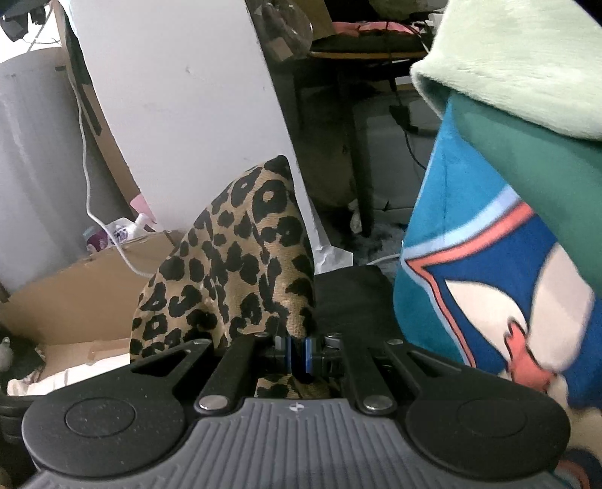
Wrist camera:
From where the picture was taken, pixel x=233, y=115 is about 0.317 m away.
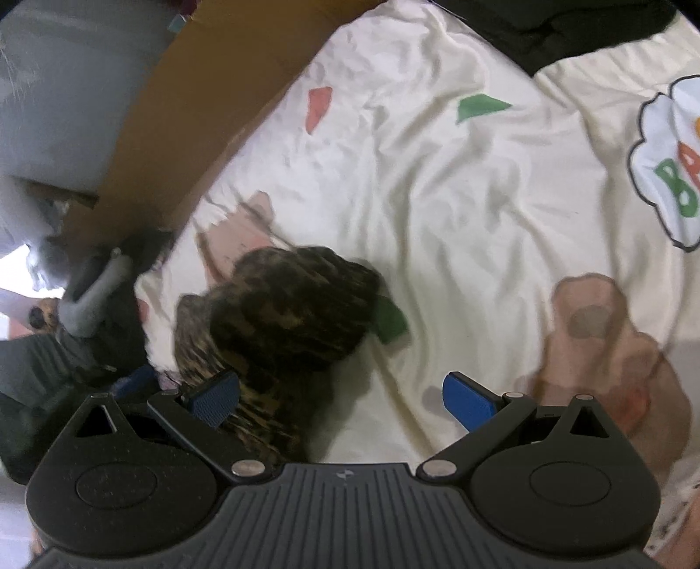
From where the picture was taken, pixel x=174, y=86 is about 0.415 m away.
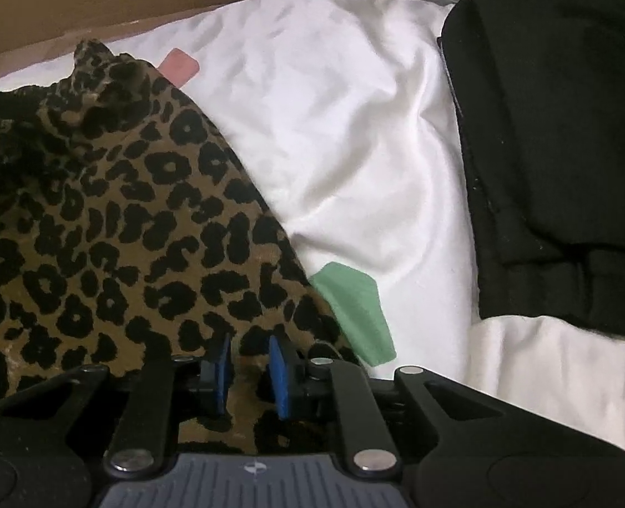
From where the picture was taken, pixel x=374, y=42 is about 0.257 m away.
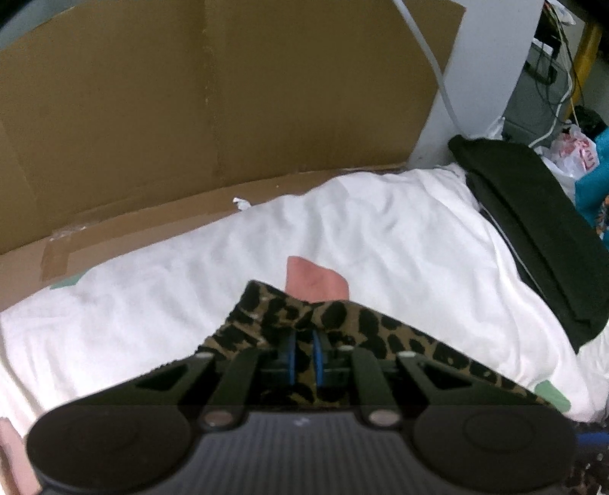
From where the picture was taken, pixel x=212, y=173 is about 0.247 m away.
